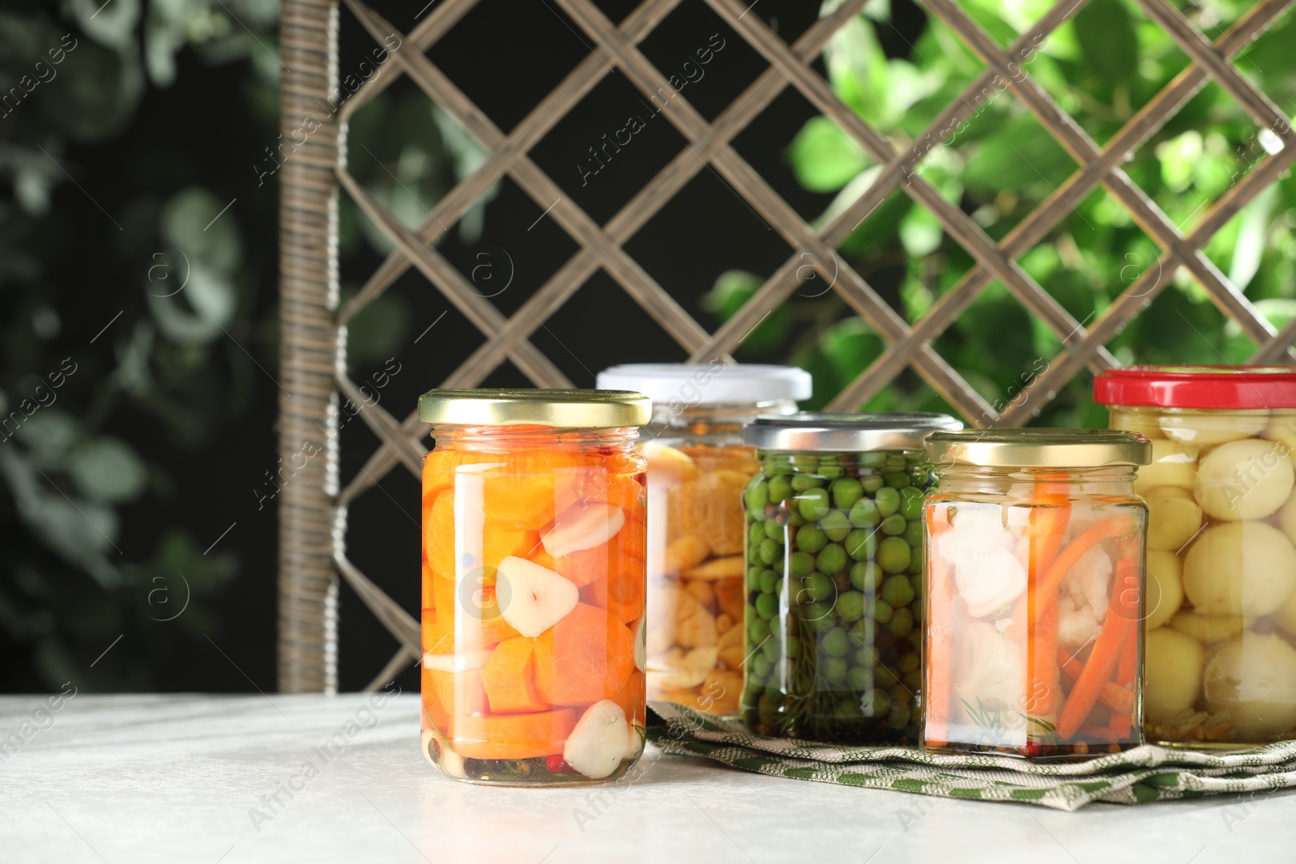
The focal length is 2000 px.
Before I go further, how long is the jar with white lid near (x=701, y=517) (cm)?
11.5 cm
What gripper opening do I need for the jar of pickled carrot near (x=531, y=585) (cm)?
6.5 cm
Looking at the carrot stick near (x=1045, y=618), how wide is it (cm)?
0.9 cm
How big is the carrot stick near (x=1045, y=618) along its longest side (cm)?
6.9 cm
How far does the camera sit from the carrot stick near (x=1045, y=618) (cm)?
58.9 cm
